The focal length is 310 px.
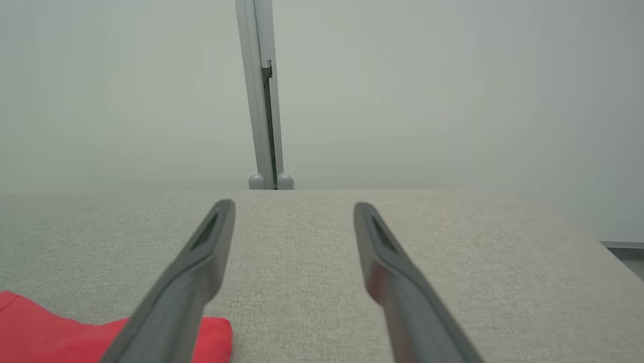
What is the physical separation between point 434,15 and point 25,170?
1044 mm

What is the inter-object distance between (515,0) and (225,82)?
0.553 meters

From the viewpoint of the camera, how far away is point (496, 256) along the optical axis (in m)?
0.317

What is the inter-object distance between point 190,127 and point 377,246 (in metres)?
0.682

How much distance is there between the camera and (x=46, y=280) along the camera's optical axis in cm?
27.0

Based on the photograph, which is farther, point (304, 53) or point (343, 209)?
point (304, 53)

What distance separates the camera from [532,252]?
1.060 feet

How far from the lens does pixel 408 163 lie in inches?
28.04

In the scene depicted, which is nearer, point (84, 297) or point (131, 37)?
point (84, 297)

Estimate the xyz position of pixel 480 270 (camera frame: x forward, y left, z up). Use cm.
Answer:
(29.6, -15.1, -8.5)

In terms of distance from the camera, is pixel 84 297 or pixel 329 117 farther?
pixel 329 117

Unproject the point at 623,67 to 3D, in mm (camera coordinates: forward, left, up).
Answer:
(599, -572, 216)

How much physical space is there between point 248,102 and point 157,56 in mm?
204

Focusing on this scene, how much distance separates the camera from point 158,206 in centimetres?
40.2

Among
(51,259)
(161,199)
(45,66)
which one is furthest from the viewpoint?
(45,66)

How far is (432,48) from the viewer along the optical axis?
59.3 cm

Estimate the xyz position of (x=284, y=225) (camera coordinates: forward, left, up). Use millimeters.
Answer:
(355, 45, -52)

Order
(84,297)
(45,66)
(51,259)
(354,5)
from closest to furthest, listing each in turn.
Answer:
1. (84,297)
2. (51,259)
3. (354,5)
4. (45,66)

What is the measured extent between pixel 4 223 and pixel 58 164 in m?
0.452

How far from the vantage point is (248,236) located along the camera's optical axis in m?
0.336

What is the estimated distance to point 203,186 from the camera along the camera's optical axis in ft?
2.438

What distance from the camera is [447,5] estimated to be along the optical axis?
557 millimetres

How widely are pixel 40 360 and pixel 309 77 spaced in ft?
1.903
